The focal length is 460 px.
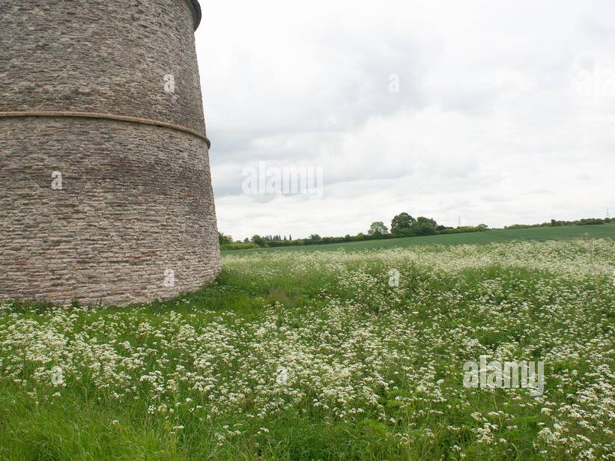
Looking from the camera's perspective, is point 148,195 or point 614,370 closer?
point 614,370

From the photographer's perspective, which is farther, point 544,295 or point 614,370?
point 544,295

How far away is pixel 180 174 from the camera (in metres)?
12.7

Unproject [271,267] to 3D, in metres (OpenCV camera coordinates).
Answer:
(-1.55, 1.54, 19.37)

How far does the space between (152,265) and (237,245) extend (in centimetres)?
3604

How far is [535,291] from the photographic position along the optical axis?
11572 mm

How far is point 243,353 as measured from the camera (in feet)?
23.3

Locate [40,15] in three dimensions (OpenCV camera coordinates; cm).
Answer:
(-658, -529, 1084)

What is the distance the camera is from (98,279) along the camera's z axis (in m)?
10.9

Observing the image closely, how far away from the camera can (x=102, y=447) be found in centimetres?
407

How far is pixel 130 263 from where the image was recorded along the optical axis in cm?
1133

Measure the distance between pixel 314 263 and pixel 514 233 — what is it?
2852cm

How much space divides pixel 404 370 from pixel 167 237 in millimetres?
7839

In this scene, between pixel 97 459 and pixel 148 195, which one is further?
pixel 148 195

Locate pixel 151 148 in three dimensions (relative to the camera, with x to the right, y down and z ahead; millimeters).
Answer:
(-4139, -2173, 11952)

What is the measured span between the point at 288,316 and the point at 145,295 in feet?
12.6

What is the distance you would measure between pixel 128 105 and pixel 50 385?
813 cm

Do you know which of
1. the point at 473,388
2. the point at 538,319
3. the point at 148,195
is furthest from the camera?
the point at 148,195

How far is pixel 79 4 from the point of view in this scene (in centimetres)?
1113

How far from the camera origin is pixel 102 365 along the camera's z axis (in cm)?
614

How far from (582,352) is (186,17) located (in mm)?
13217

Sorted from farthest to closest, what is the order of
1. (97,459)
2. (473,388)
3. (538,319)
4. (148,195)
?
(148,195) > (538,319) > (473,388) > (97,459)

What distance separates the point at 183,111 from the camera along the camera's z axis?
13.0 meters
